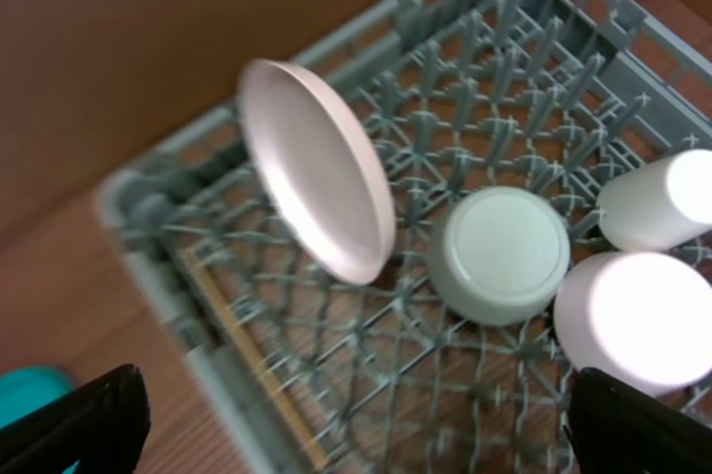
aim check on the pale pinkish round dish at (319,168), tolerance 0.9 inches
no

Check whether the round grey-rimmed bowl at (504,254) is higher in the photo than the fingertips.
Yes.

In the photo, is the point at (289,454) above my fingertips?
No.

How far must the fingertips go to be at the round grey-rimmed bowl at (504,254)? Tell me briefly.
roughly 10.8 inches

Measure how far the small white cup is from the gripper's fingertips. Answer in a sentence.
It's 12.7 inches.

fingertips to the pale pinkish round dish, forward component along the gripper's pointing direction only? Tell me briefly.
Estimated 10.6 inches.

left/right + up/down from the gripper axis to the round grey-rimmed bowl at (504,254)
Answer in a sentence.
You'd move 4.4 inches right and 3.5 inches down.

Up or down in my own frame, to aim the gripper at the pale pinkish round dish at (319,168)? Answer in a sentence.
You'd move down.

